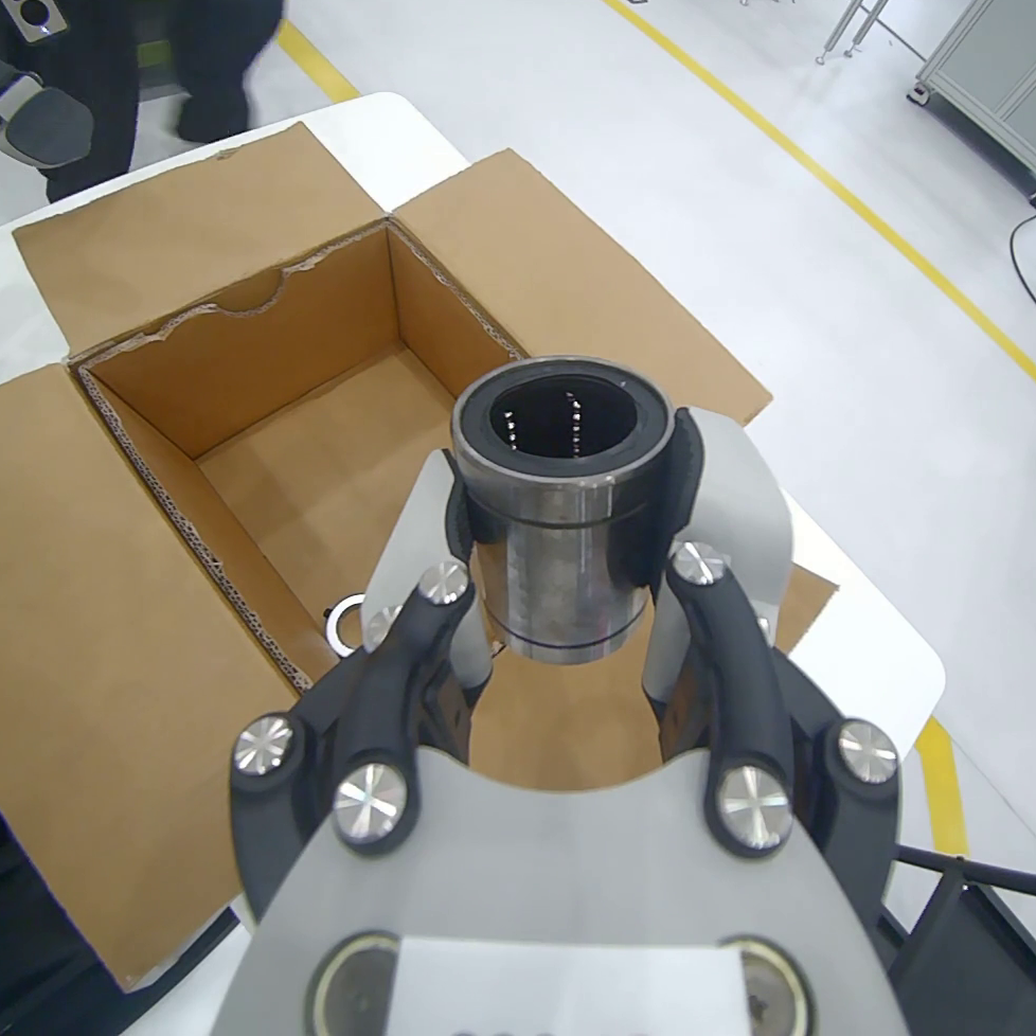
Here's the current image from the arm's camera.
### Quick one: the metal cylinder narrower than 7 cm?
yes

### Pretend the robot grabs the metal cylinder and brings it to the cardboard box @ (x=146, y=521). Does the gripper carry it left or right in the frame?
left

### does moving the cardboard box @ (x=146, y=521) to the metal cylinder mean bringing it closer to the camera or farther from the camera?
closer

